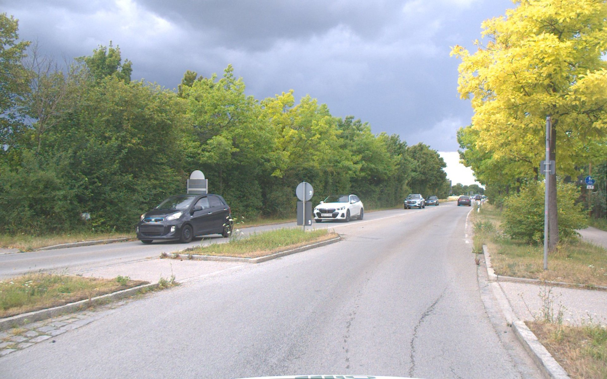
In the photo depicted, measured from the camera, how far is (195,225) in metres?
15.7

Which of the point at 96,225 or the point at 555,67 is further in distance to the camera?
the point at 96,225

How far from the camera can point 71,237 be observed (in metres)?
15.2

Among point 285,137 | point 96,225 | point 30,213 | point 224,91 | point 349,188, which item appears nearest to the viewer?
point 30,213

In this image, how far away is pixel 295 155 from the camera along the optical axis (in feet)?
112

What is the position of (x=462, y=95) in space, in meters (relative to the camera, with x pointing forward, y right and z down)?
(13.34, 4.03, -2.26)

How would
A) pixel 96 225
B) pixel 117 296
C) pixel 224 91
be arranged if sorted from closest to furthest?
pixel 117 296 < pixel 96 225 < pixel 224 91

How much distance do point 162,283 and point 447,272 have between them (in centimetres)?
502

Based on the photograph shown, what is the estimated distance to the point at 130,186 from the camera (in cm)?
1904

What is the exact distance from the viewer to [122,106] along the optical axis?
18.6 m

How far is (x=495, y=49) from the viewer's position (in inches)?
388

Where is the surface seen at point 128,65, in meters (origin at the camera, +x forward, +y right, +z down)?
(24.14, -8.52, -5.44)

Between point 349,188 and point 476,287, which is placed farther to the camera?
point 349,188

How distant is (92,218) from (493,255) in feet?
42.8

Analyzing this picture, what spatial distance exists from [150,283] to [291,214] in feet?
84.2

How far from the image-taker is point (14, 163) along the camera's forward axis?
1694 centimetres

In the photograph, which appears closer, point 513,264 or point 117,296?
point 117,296

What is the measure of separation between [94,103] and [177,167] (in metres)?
5.26

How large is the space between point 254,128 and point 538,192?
15.7 metres

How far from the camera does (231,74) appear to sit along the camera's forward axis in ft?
87.8

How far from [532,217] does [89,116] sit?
15677 millimetres

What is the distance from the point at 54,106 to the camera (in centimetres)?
1691

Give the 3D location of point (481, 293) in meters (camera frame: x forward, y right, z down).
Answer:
(7.36, 2.49, 1.48)
